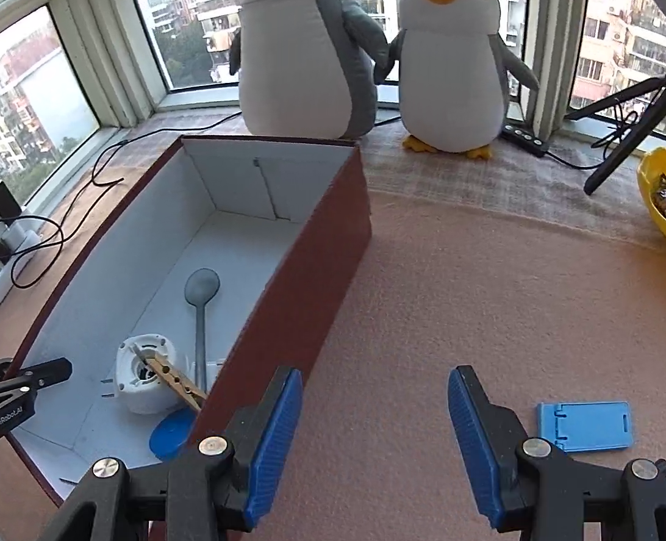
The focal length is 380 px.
### What's the range from the camera to the box at 305,257?
Approx. 23 centimeters.

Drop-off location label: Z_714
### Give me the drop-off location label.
Z_714

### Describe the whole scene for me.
An open box with a dark red exterior and a pale interior holds a grey spoon, a wooden clothespin, a white device and a blue disc. Two grey and white penguin plush toys sit by the windows behind it, with black cables nearby. Gripper fingers with blue pads reach in from the bottom, and a flat blue plastic item lies on the brownish surface to the right.

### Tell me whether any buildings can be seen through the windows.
Yes, buildings are visible outside.

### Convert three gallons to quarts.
12 quarts

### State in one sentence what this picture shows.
A gripper with blue-padded fingers is held over a brownish surface beside an open container of small items, with plush toys near the windows.

### Report the depth value at the surface at 549,480.
Approx. 6 centimeters.

### How far apart, point to point, are the point at 586,424 and the box at 305,257?
Approx. 22 centimeters.

